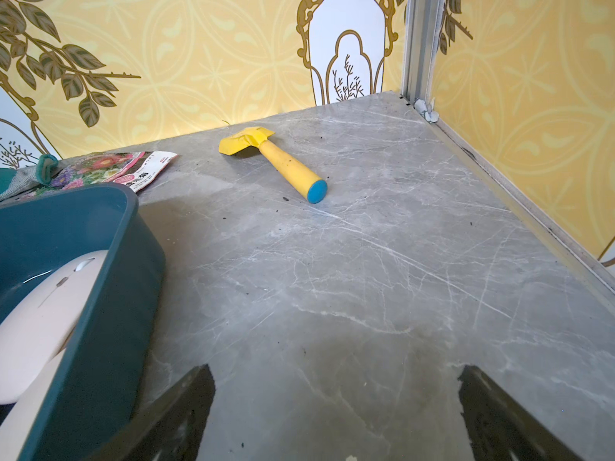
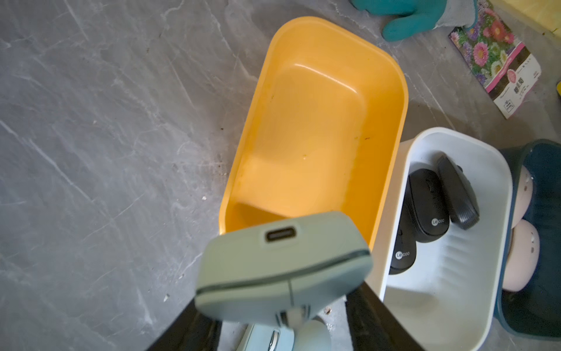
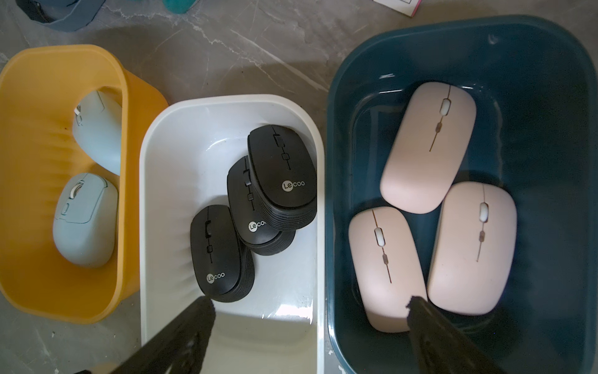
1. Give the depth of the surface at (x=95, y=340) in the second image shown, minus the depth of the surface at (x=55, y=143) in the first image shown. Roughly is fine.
-24 centimeters.
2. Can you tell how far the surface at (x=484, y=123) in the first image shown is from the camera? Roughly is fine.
34 centimeters.
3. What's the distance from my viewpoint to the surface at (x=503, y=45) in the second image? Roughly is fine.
34 centimeters.
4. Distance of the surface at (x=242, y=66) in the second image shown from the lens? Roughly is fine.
25 centimeters.
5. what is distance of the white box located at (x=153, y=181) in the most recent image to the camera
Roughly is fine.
19 centimeters.
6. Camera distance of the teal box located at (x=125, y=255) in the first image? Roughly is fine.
18 centimeters.
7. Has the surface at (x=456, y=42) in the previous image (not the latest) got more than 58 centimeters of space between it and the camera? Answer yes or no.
No.
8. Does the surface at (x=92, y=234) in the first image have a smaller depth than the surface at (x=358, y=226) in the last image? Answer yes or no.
No.
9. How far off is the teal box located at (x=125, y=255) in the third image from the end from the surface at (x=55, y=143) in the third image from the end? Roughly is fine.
42 centimeters.
